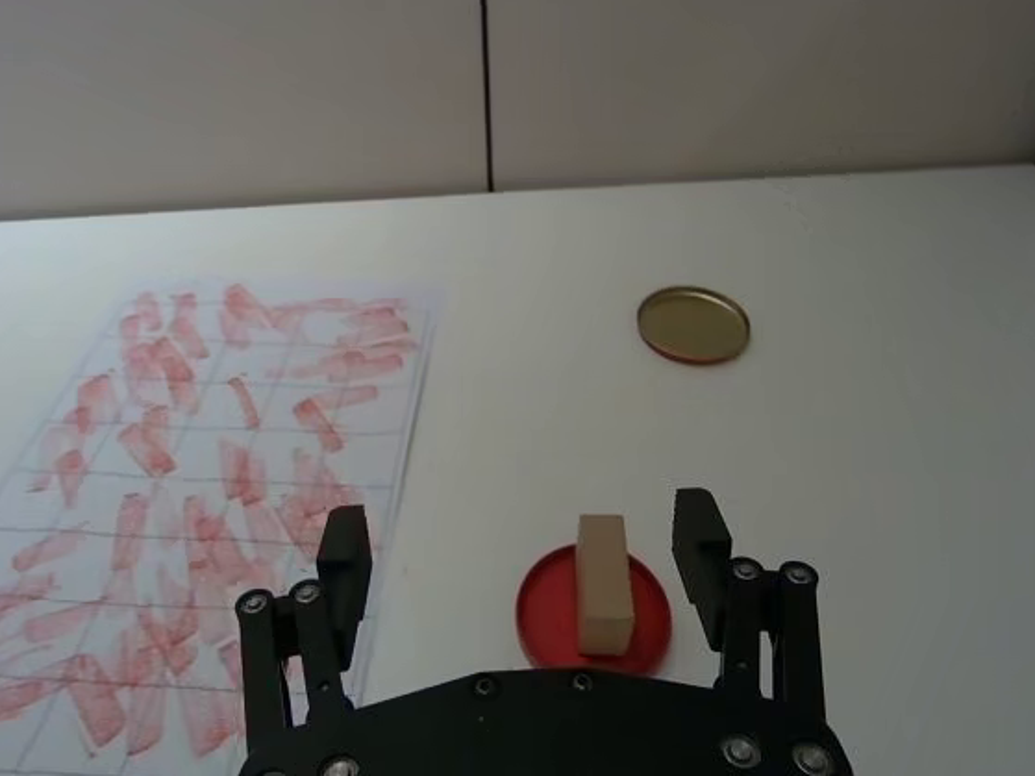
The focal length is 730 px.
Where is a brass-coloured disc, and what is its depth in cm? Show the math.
Position in the image: (698, 326)
Endpoints: (639, 325), (748, 325)
Size in pixels = 748 − 639 = 109 px
True size ≈ 6.5 cm
Depth = focal length × true size / size in pixels = 730 × 6.5 / 109 = 43.5 cm
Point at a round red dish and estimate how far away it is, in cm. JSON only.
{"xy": [547, 600], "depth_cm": 31.2}
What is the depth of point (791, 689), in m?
0.129
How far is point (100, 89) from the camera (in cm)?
47.7
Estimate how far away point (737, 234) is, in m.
0.502
